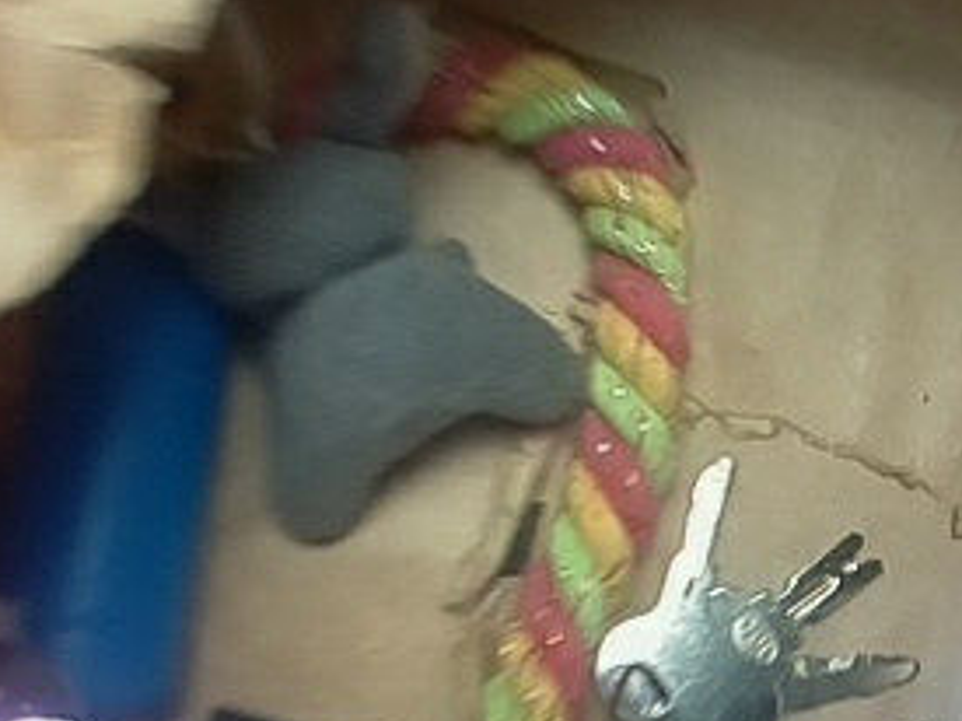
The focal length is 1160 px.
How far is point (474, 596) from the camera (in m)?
0.205
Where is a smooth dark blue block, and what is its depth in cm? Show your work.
Position in the image: (99, 558)
Opposite edges: (19, 455), (212, 488)
Size in pixels = √((212 − 19)² + (488 − 455)²) = 196 px
Real size ≈ 3.2 cm
Distance from the camera = focal length × real size ÷ size in pixels = 1160 × 3.2 ÷ 196 = 18.9 cm
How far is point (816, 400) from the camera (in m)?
0.219
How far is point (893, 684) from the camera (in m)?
0.208
